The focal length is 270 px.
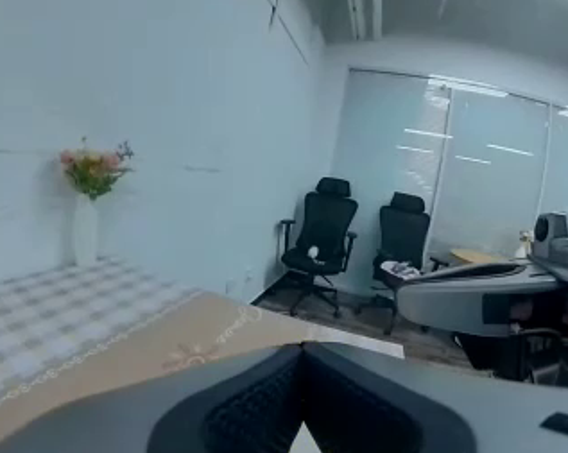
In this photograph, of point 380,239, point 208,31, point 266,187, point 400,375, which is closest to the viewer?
point 400,375

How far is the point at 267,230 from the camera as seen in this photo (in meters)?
2.108

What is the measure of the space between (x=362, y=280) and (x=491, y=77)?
2.533m

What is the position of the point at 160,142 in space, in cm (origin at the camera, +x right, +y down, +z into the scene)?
(-46.0, -30.9, 93.3)

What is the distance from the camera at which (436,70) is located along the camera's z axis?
228.8 cm

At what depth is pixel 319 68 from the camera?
2520mm

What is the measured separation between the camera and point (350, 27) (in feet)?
8.094

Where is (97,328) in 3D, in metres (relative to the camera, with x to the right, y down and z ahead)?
(-0.361, 0.200, 0.456)

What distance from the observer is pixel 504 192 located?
2.202m

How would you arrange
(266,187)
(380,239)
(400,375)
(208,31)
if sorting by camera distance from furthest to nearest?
(380,239) → (266,187) → (208,31) → (400,375)

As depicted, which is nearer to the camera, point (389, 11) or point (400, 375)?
point (400, 375)

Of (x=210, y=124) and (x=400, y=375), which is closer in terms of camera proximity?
(x=400, y=375)

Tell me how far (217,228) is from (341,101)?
1.982m

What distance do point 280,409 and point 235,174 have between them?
1.473 metres

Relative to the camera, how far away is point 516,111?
6.830 ft

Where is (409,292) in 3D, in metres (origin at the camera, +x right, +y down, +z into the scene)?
(0.079, 0.042, 0.159)

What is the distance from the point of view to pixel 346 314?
2.404 m

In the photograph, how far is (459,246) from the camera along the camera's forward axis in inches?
93.74

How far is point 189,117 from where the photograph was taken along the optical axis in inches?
41.00

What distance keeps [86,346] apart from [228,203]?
3.749 ft

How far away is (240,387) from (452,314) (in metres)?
0.128

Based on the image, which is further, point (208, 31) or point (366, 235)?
point (366, 235)

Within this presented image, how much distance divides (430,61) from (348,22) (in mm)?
989
